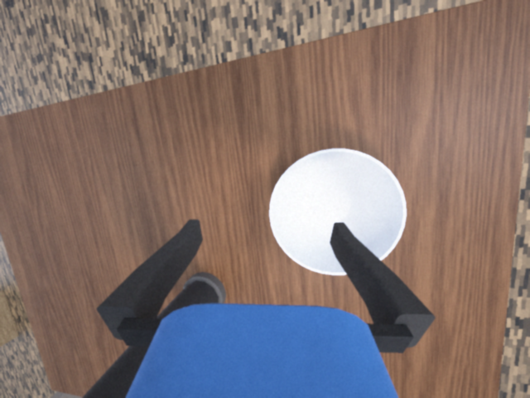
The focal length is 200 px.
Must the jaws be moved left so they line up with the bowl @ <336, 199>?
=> No.
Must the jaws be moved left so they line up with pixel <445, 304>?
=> No.
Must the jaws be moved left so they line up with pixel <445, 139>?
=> No.
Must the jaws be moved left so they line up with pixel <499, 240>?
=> No.
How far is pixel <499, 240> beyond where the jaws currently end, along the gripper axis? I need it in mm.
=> 106
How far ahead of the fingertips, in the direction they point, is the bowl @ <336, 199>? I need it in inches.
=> 6.4
